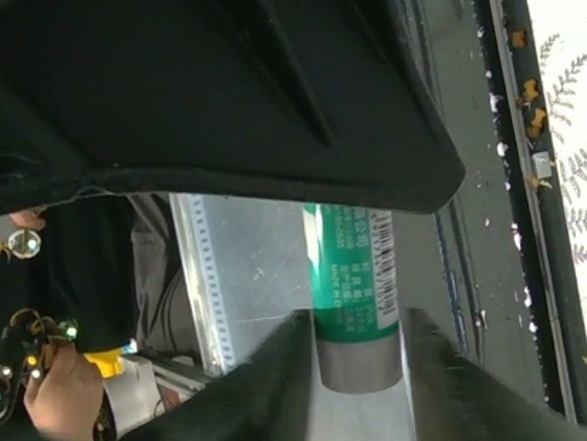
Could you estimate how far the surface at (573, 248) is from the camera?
The depth of the surface at (573, 248) is 0.297 m.
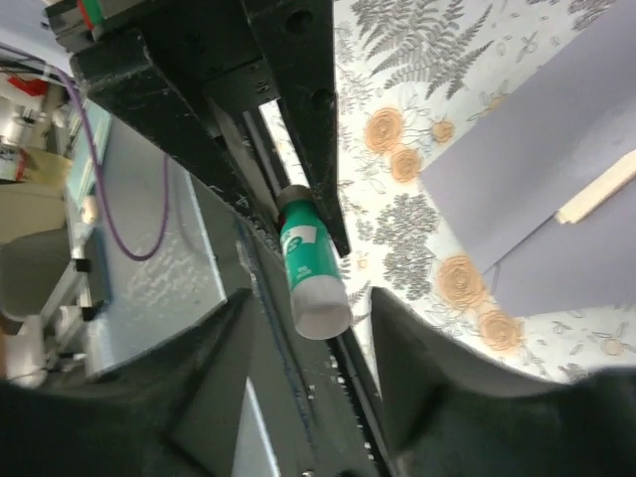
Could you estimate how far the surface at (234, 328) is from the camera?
The depth of the surface at (234, 328) is 0.142 m.
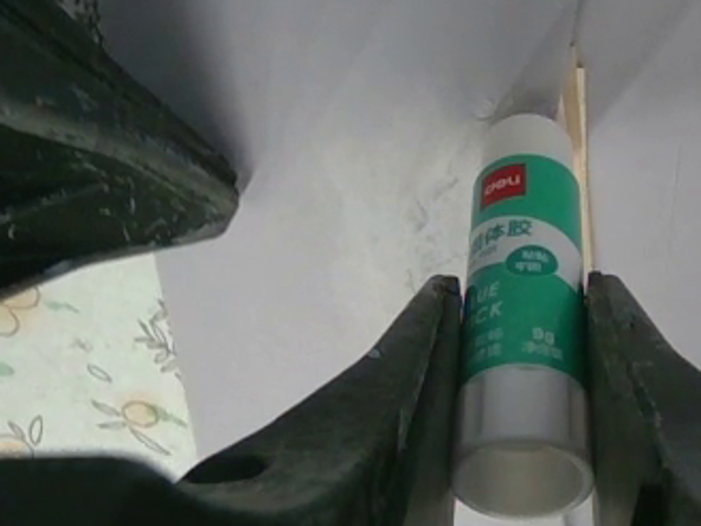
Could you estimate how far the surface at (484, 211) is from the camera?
The depth of the surface at (484, 211) is 0.154 m.
